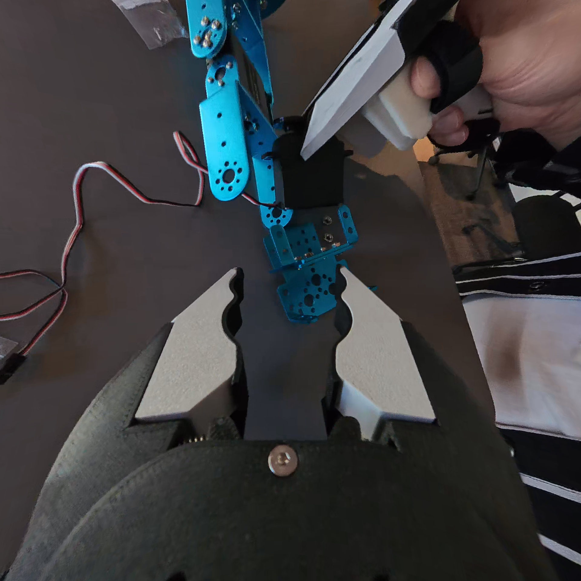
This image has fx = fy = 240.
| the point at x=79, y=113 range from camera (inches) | 6.7 |
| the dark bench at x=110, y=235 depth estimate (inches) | 6.0 |
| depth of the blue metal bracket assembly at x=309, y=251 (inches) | 6.6 |
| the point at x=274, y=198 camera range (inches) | 6.4 |
